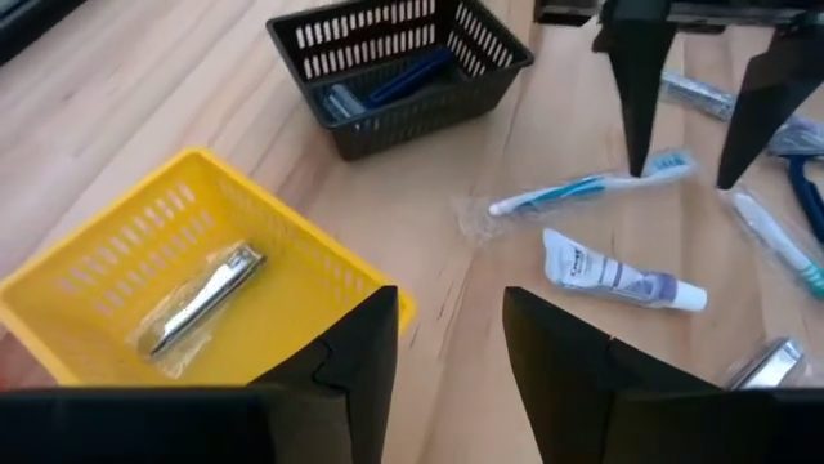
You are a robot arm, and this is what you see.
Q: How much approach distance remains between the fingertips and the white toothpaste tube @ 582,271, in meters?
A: 0.132 m
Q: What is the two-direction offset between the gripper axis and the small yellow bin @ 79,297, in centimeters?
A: left: 17.6 cm, down: 4.2 cm
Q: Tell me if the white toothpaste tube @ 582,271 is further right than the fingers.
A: yes
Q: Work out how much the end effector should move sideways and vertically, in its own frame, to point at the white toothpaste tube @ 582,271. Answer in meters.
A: right: 0.090 m, down: 0.050 m
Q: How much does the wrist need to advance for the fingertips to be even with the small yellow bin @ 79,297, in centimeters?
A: 8.4 cm
